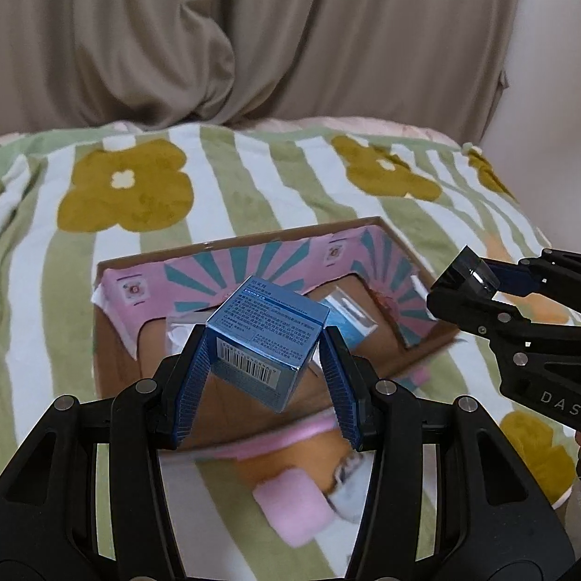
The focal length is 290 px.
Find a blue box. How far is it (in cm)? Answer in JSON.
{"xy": [262, 335], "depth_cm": 10.2}
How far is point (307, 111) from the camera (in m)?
0.830
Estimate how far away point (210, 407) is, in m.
0.264
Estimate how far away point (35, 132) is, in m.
0.553
